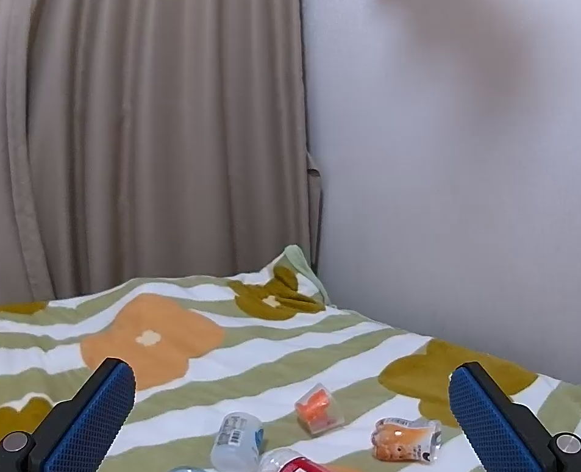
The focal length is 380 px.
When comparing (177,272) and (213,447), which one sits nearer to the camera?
(213,447)

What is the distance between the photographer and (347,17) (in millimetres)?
897

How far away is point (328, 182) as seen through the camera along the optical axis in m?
1.108

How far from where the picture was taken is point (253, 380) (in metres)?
0.647

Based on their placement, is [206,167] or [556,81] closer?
[556,81]

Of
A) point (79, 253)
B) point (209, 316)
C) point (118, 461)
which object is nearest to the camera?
point (118, 461)

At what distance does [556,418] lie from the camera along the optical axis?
0.421 meters

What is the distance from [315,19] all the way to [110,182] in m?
0.774

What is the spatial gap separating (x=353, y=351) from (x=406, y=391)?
0.166m

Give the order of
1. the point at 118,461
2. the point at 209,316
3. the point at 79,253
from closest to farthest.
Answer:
the point at 118,461 → the point at 209,316 → the point at 79,253

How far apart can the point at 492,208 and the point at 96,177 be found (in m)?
1.031

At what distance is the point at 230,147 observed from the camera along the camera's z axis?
1092 mm

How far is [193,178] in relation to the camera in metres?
1.064

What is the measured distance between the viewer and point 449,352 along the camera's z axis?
0.679m

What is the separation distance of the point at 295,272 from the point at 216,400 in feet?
1.704

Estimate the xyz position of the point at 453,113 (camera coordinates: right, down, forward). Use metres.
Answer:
(0.353, -0.277, 0.737)

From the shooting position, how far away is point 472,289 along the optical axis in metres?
0.781

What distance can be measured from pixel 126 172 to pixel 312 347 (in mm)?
735

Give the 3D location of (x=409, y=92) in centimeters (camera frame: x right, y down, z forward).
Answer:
(27.9, -34.7, 81.5)

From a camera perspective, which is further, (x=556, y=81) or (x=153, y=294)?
(x=153, y=294)

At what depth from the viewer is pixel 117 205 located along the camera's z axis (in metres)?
1.045

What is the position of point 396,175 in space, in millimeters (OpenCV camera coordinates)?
(263, -155, 902)

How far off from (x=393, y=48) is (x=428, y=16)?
0.129m
